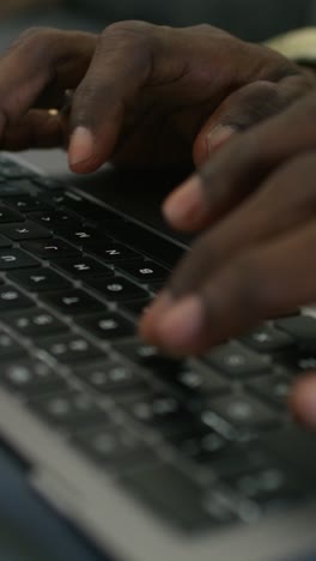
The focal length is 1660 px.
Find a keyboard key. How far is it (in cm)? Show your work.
Pixel: (170, 495)
Edge pixels: (135, 471), (211, 522)
Size in pixels = √((211 - 135)² + (522 - 471)²) = 92 px
Physical size ≈ 2.2 cm
Depth = focal length · physical size / size in pixels = 1660 · 2.2 / 92 = 39.7 cm
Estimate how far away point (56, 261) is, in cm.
53.6
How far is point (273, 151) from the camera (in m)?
0.470
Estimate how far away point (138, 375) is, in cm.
45.2
